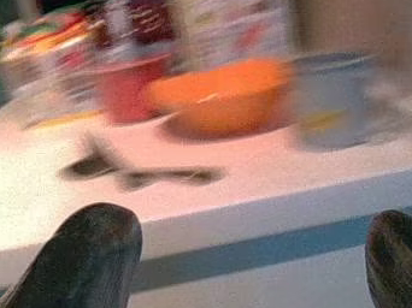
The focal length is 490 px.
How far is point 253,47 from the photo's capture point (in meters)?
0.675

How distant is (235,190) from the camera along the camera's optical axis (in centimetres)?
39.9

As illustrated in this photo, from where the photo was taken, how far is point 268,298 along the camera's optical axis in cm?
41.9

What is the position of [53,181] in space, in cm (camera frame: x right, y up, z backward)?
(-15.6, -2.8, -50.4)

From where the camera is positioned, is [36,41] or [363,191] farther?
[36,41]

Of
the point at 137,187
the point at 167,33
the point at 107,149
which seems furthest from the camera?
the point at 167,33

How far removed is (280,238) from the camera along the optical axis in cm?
39.9

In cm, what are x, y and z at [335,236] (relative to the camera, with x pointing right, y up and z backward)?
(10.8, -6.9, -40.4)

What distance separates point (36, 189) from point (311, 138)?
27.2cm

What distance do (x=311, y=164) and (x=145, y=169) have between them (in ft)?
0.542

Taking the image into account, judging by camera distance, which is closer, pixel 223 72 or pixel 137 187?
pixel 137 187

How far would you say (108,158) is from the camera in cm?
54.0

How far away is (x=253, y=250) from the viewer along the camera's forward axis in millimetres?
400

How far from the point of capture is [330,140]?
0.445 meters

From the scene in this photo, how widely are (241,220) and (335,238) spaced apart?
0.086 metres

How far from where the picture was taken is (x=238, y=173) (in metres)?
0.431

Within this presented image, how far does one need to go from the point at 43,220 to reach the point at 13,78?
0.406 metres

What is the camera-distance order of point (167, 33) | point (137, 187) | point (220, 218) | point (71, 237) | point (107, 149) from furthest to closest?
point (167, 33) → point (107, 149) → point (137, 187) → point (220, 218) → point (71, 237)

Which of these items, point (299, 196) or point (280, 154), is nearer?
point (299, 196)

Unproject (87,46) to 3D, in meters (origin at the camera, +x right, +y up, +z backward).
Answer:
(-0.178, 0.162, -0.754)

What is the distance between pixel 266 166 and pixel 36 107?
1.493ft

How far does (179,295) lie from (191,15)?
0.391 m

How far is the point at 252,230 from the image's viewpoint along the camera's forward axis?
383 millimetres
